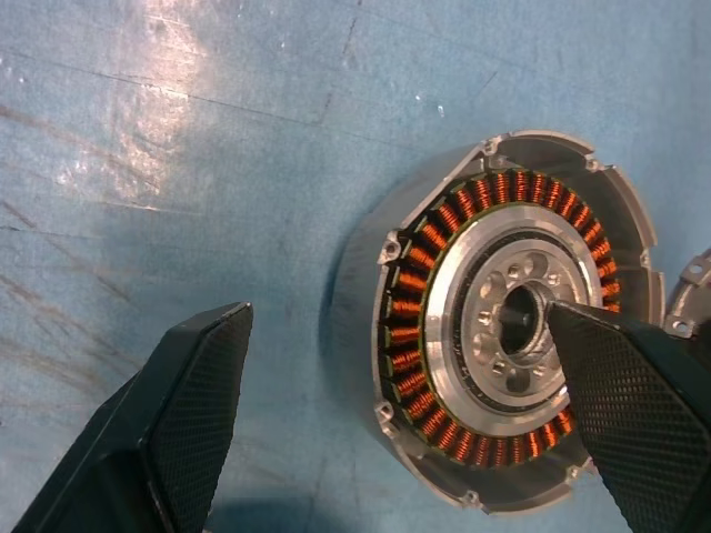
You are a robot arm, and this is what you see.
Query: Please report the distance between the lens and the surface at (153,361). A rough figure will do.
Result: Approximately 7 cm.
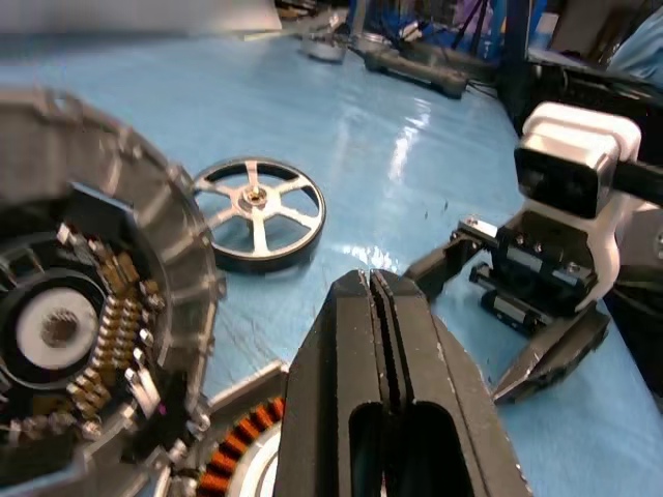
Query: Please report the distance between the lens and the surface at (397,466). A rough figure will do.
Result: Approximately 7 cm.
